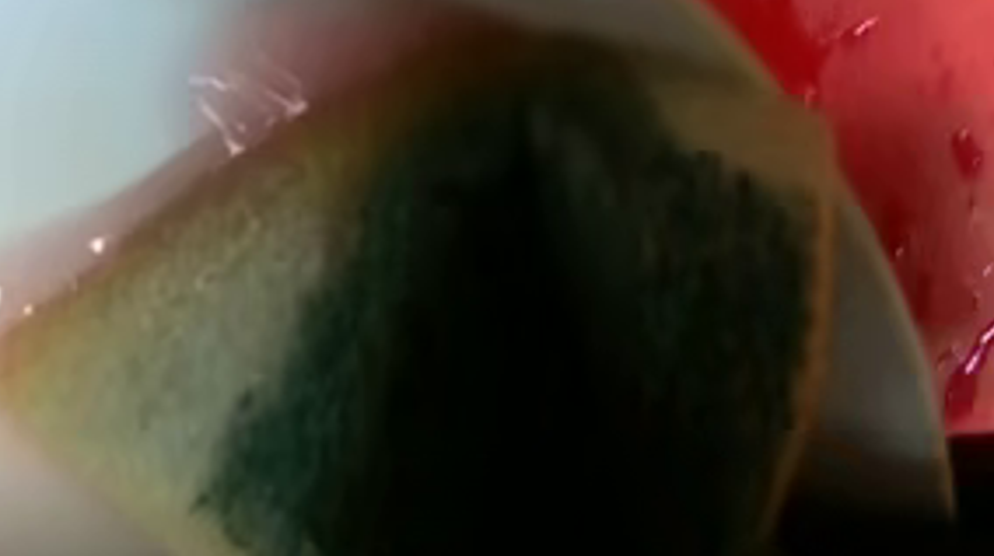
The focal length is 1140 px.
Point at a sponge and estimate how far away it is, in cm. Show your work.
Position in the image: (421, 372)
Edge pixels: (99, 262), (810, 416)
Span in pixels = sqrt((810 - 99)^2 + (416 - 262)^2) = 727 px
Actual span: about 4.7 cm
Distance = focal length * actual span / span in pixels = 1140 * 4.7 / 727 = 7.4 cm
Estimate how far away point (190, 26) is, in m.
0.070
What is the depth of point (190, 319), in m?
0.070
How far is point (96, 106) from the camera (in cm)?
6.8
